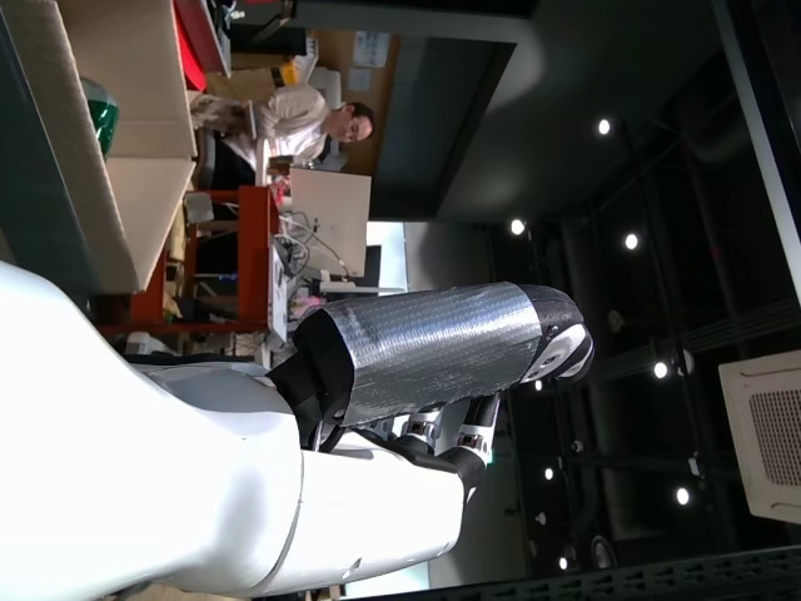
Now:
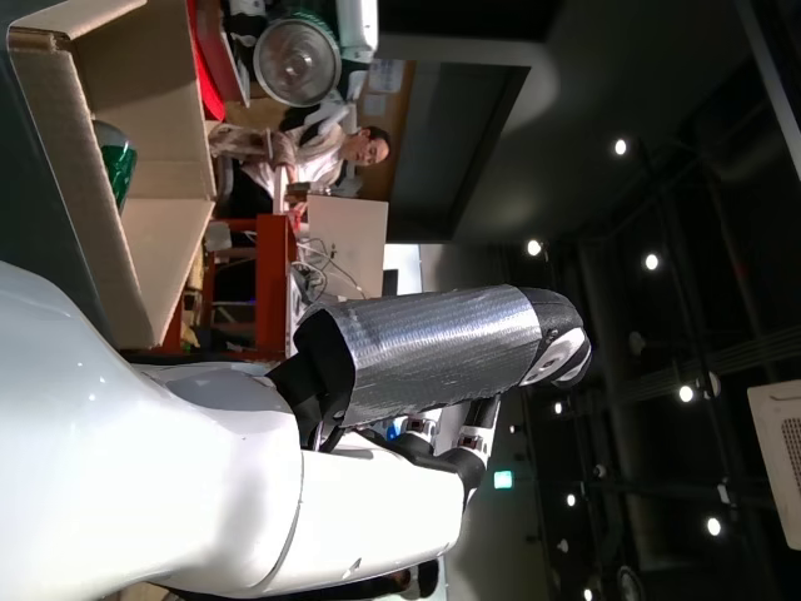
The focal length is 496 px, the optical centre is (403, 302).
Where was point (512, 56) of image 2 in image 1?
[497, 32]
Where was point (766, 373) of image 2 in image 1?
[738, 351]
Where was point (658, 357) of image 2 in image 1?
[636, 335]
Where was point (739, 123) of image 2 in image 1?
[719, 105]
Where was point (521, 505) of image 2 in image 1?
[501, 479]
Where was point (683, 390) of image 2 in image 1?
[658, 366]
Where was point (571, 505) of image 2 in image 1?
[549, 478]
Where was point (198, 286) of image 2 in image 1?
[180, 257]
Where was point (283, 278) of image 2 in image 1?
[265, 250]
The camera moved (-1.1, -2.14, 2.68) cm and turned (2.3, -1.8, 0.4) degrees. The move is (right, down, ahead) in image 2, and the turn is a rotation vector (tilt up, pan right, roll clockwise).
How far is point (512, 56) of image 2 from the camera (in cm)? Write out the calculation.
In image 1: (497, 32)
Lens distortion: small
With the camera's turn undone = (497, 32) rotated by (-2.3, 1.8, -0.4) degrees = (509, 55)
Parallax in x = 509 - 512 = -3 px, too small to triangulate
Depth ≈ 344.6 cm
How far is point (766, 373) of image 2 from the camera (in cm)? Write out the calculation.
In image 1: (738, 351)
Lens distortion: small
With the camera's turn undone = (738, 351) rotated by (-2.3, 1.8, -0.4) degrees = (763, 370)
Parallax in x = 763 - 766 = -3 px, too small to triangulate
Depth ≈ 355.7 cm
